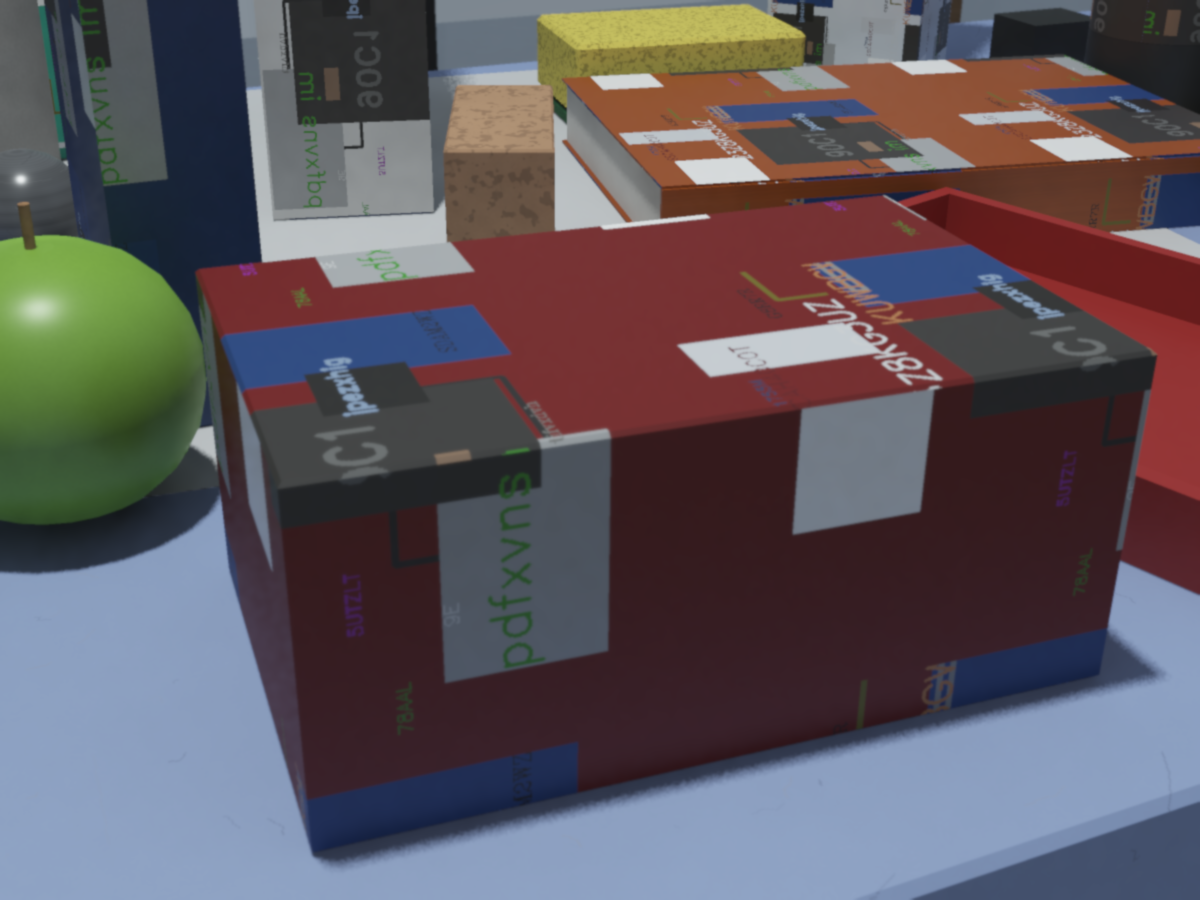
Compute the depth of the book at x=889, y=139 in camera coordinates. In cm, please. Tell me briefly. Looks like 57 centimeters.
dist the spot at pixel x=1, y=291 to the box at x=654, y=497 (cm)? Tell me briefly. 16 centimeters
Pick the farther one: the spot at pixel x=1, y=291 or the box at x=654, y=497. Answer in a sentence. The spot at pixel x=1, y=291, it's more distant.
How much distance separates the camera from the spot at pixel x=223, y=534 (cm)? Answer in a sentence. I'd estimate 36 centimeters.
How much farther from the viewer is the spot at pixel x=514, y=21 than the spot at pixel x=713, y=748 (cm)? Tell me briefly. Roughly 500 centimeters.
Can you tell how much farther the camera is from the spot at pixel x=1174, y=130 than from the spot at pixel x=184, y=661 (cm)? Answer in a sentence. Depth difference is 27 centimeters.
Give the 3D distance separating the spot at pixel x=713, y=748 and the spot at pixel x=1141, y=14. In cm, please. Answer in a sentence. The distance is about 49 centimeters.
Quick check: how far is the book at x=889, y=139 from the spot at pixel x=514, y=21 (cm)? Answer in a sentence. I'd say 492 centimeters.
